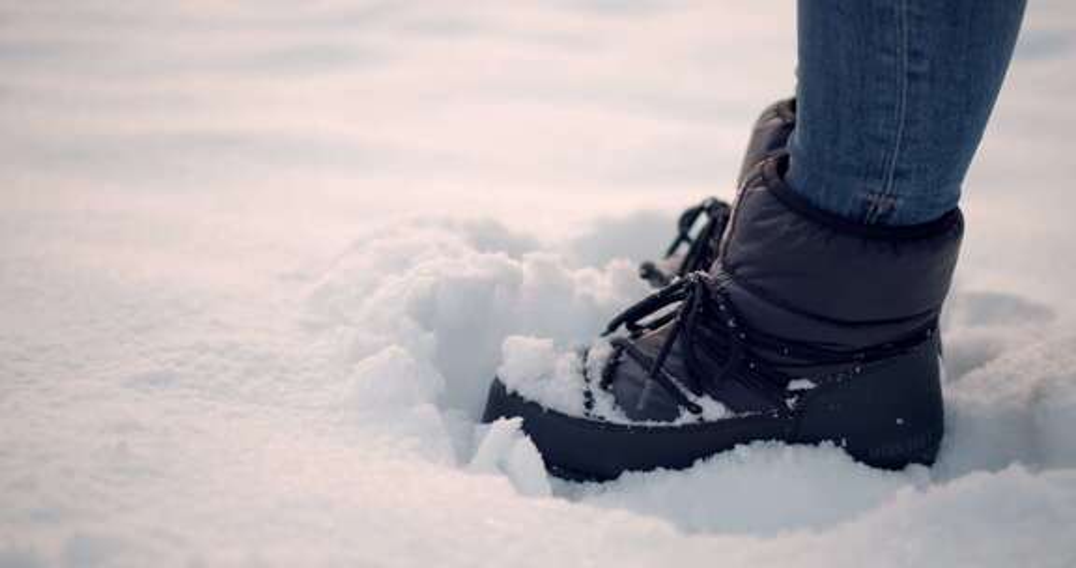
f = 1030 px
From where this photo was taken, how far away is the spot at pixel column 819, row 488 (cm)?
57.6cm
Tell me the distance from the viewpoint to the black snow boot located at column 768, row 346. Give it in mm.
608mm
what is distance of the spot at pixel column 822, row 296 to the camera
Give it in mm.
583mm
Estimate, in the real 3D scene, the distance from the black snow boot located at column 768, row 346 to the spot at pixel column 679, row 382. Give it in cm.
6.0cm
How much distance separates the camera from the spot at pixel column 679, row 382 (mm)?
631mm
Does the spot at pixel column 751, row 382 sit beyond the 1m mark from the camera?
Nope
